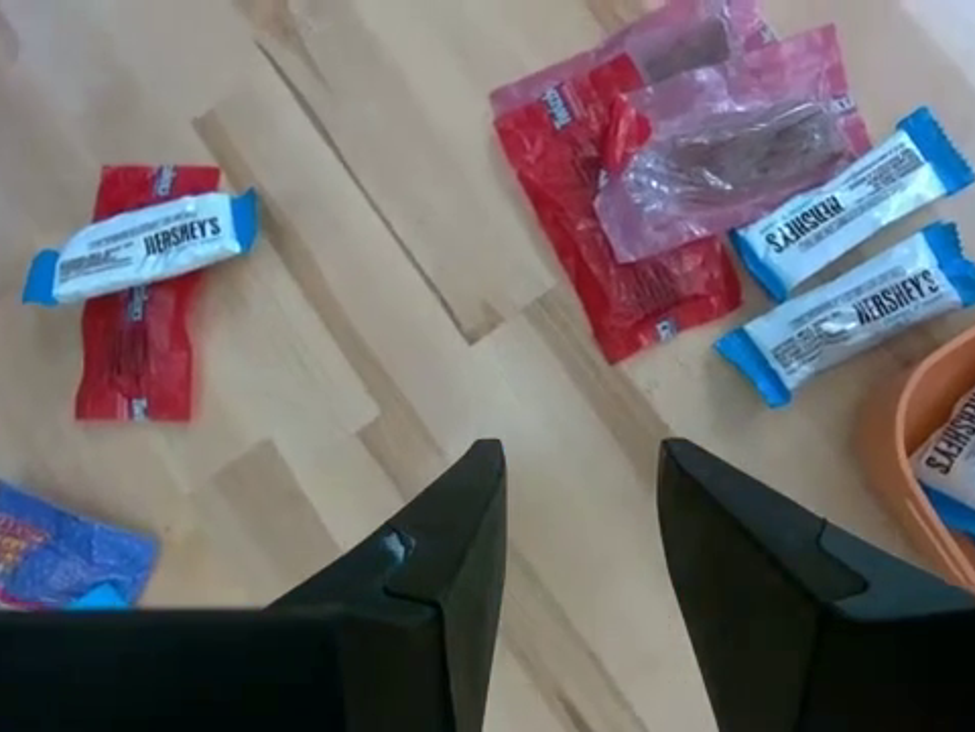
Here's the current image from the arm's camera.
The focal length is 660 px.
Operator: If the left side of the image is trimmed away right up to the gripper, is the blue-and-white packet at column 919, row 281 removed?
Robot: No
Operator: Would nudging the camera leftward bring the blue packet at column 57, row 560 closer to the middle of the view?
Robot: Yes
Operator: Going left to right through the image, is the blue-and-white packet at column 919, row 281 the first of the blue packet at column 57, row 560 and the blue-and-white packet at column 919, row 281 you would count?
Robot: No
